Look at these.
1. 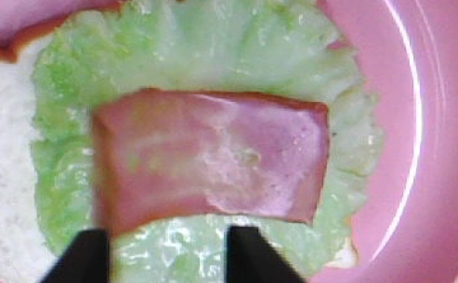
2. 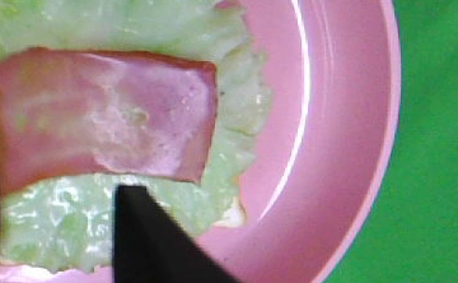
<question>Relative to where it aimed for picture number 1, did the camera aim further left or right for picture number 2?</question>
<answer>Right.</answer>
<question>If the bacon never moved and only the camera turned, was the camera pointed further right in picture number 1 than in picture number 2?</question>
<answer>No.</answer>
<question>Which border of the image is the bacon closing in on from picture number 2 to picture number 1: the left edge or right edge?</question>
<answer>Right edge.</answer>
